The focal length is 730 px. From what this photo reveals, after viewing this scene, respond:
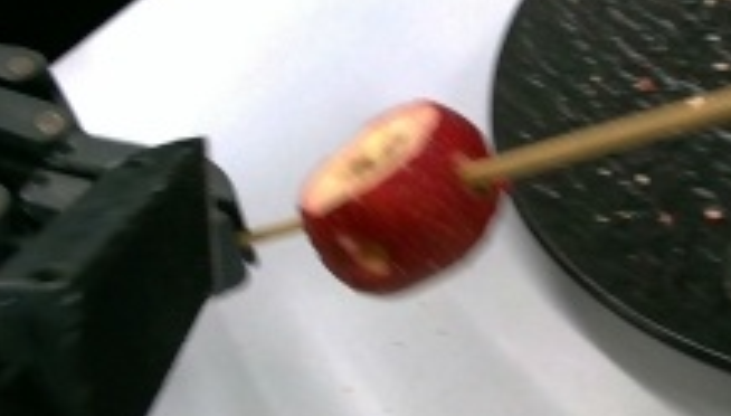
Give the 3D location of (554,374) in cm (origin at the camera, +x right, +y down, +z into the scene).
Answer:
(4.6, 3.9, 17.5)

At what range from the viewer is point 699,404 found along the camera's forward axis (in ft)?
0.500

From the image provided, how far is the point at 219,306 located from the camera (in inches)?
10.25

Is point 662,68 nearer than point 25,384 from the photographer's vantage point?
No

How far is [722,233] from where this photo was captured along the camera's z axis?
15.7 cm

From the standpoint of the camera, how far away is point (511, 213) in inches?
8.35

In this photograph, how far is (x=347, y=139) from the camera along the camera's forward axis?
0.279m

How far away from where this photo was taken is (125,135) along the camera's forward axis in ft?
1.269

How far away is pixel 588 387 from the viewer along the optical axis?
16.8cm

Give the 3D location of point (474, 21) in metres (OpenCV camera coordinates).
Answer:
(0.044, -0.074, 0.282)

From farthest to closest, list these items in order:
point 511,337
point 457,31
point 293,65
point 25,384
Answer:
point 293,65 > point 457,31 > point 511,337 > point 25,384

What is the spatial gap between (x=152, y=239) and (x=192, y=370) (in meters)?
0.177

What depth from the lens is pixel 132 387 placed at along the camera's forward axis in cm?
7.7

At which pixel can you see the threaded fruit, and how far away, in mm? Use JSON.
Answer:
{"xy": [400, 196], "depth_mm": 105}

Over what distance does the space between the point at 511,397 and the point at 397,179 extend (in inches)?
3.68

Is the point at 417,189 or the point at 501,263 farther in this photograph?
the point at 501,263

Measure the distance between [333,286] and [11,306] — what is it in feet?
0.562
